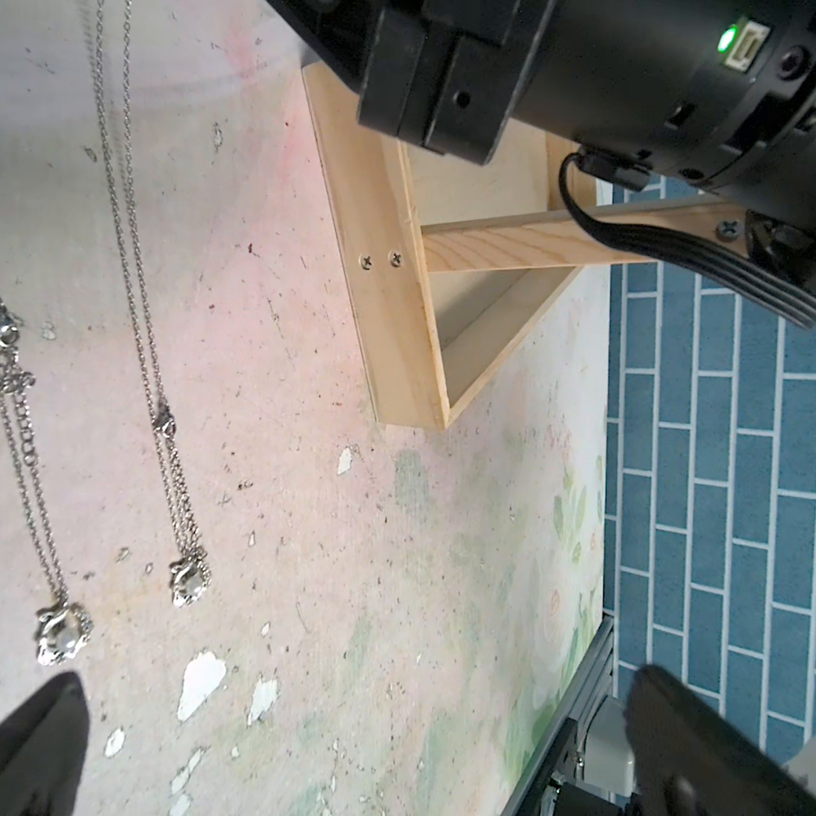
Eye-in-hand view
What's the move from fingertips to the jewelry display stand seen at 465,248, per gripper axis? Tell me briefly.
43 mm right, 27 mm up and 152 mm forward.
Within 49 mm, is the end effector aimed at the pendant seen at 61,623? (yes/no)
no
What is the forward (approach-axis) distance from the jaw tips to the pendant seen at 61,623? Answer in a sentence.
That'd be 43 mm.
